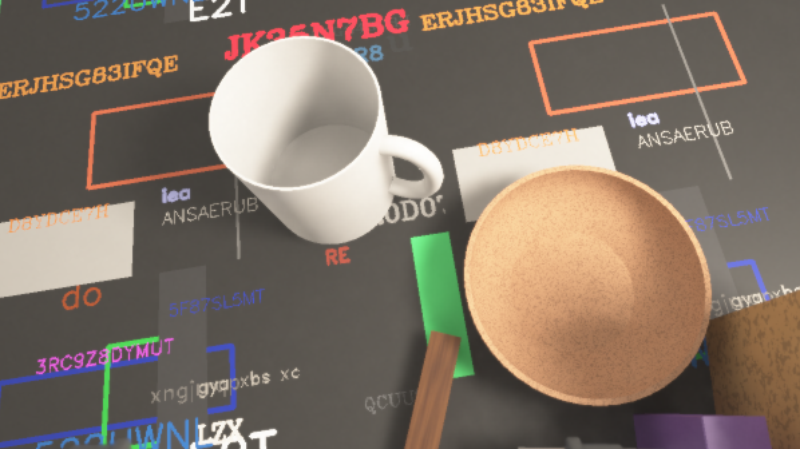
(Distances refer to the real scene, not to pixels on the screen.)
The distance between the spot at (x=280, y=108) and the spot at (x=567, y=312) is 19.6 cm.
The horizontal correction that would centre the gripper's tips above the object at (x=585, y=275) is 10.9 cm.
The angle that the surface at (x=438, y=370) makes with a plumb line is 90°.
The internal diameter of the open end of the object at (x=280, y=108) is 7.8 cm.
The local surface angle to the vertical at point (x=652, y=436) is 0°.
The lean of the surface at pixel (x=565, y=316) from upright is 90°.
